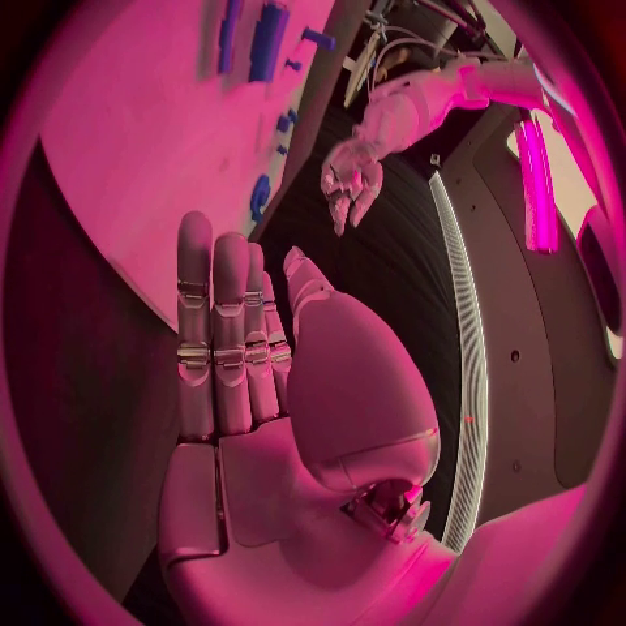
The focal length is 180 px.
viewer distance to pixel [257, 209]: 30.3 centimeters
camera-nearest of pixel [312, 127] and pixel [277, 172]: pixel [277, 172]
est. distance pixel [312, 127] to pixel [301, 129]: 10.8 centimeters
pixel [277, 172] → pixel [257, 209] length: 11.0 centimeters
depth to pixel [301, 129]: 35.0 centimeters
